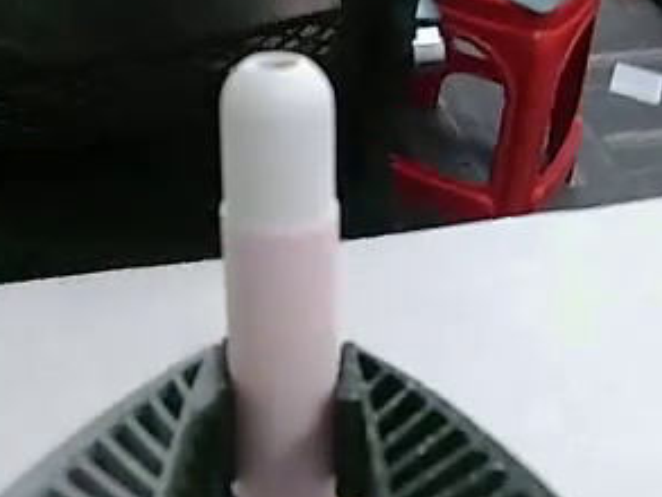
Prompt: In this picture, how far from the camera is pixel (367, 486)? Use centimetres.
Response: around 11.8 centimetres

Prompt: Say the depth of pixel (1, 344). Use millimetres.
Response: around 539 millimetres

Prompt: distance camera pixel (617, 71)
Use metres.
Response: around 2.288 metres

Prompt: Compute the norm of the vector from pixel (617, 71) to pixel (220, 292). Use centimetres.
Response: around 189.9 centimetres

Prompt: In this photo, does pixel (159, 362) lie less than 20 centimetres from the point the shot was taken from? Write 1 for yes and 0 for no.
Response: 0

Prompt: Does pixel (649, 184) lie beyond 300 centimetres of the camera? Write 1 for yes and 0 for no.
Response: 0

